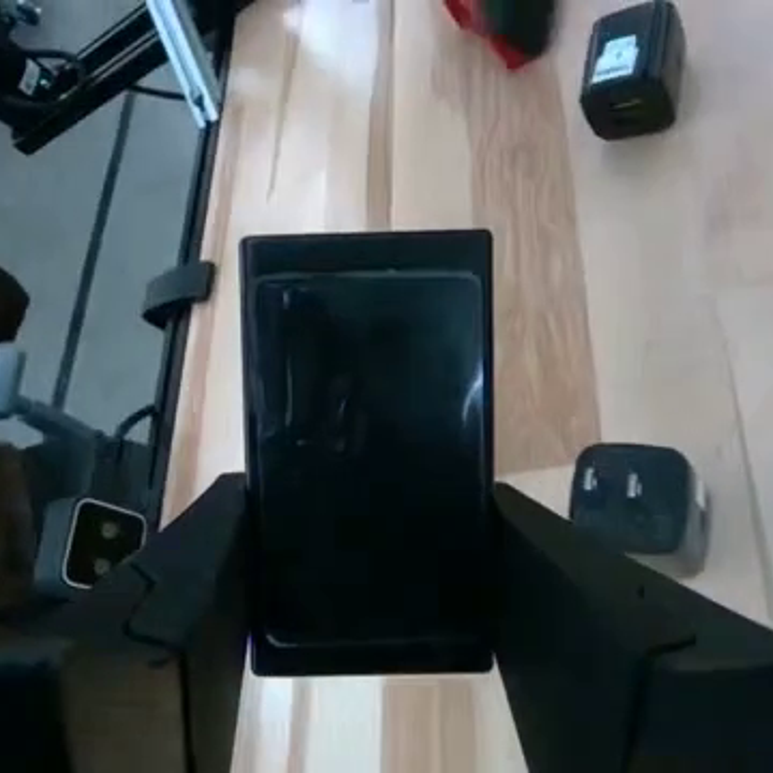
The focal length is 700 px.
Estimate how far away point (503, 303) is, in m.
0.298
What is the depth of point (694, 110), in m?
0.276
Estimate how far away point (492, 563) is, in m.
0.092
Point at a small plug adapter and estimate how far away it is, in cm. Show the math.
Location: (636, 46)
Edges: (585, 69), (681, 69)
Apparent size = 681 - 585 = 96 px
Physical size: about 3.6 cm
Depth = focal length * physical size / apparent size = 700 * 3.6 / 96 = 26.2 cm
